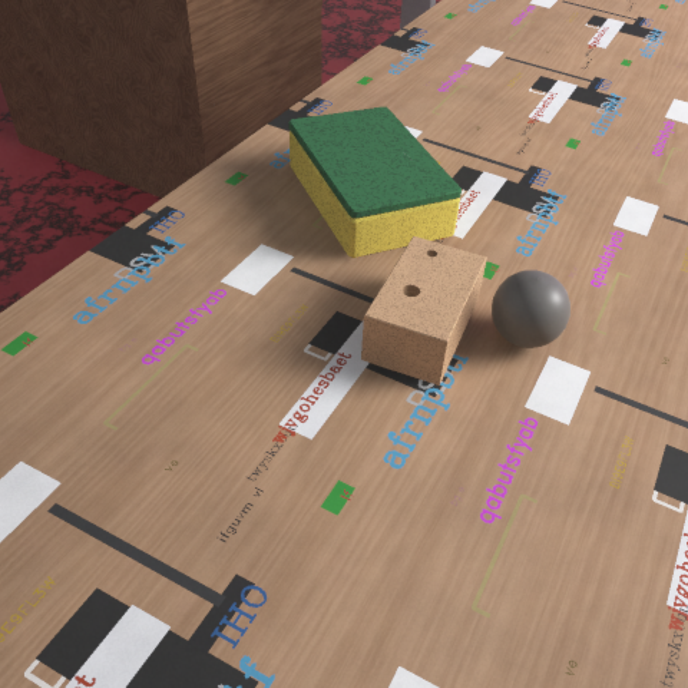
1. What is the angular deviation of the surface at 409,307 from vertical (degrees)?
90
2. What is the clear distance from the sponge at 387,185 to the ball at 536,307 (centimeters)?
7.0
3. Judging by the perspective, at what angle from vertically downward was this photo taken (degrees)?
45
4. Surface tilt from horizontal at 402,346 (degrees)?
90
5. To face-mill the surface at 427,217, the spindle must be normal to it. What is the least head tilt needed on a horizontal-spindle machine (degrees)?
0
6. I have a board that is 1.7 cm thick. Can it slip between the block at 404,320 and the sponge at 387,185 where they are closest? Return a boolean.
True
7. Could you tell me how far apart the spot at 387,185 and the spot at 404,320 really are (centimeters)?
10.9
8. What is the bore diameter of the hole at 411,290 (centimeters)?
0.9
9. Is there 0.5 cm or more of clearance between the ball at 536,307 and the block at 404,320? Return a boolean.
True
